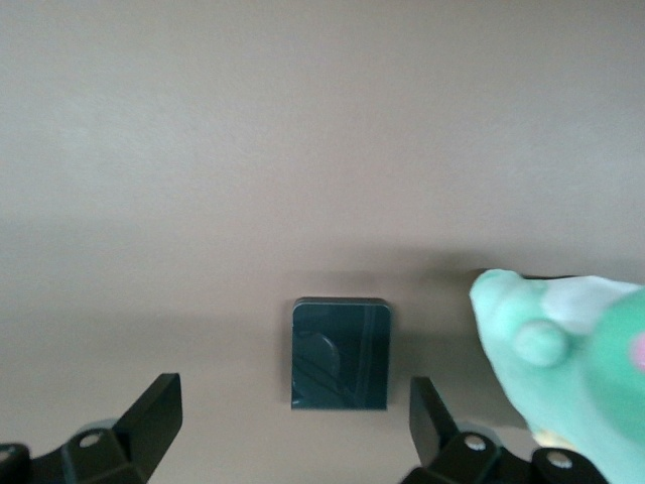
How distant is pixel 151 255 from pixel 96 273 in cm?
4.4

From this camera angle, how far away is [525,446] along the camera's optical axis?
308mm

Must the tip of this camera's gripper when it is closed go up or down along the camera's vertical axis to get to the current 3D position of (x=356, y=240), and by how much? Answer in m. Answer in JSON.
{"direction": "up", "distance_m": 0.062}

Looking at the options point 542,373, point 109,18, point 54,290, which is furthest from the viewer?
point 54,290

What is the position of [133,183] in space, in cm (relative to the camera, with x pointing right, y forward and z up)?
(-13.7, 27.7, 4.3)

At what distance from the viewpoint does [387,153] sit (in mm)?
278

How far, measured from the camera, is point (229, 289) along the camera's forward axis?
0.288 metres

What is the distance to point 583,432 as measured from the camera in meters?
0.185

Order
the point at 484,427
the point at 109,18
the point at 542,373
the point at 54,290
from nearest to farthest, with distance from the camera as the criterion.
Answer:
the point at 542,373, the point at 109,18, the point at 54,290, the point at 484,427

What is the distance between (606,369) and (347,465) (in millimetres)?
213

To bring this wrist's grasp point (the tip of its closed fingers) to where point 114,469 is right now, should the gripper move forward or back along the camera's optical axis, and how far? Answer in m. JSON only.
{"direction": "back", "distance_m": 0.070}

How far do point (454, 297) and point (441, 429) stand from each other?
0.620ft

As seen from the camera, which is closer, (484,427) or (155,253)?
(155,253)

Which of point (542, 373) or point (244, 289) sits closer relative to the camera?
point (542, 373)

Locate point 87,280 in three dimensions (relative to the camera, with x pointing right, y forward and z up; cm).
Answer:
(-17.5, 28.5, -2.7)

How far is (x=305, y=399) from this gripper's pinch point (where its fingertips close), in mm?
136

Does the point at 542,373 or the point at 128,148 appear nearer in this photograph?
the point at 542,373

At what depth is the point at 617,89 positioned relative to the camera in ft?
0.901

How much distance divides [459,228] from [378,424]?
0.536 ft

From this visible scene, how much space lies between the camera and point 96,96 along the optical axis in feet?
0.882

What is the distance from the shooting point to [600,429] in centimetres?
17.2

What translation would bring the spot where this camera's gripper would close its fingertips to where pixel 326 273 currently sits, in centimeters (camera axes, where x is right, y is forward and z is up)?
(1.2, 12.4, 3.8)

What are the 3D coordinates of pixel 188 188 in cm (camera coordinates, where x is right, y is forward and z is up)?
(-9.7, 27.8, 4.0)

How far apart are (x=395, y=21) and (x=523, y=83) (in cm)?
10.0

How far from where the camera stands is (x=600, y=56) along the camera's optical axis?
0.272 m

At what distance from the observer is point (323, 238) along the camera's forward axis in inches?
11.20

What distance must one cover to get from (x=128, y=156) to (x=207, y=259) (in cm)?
9.1
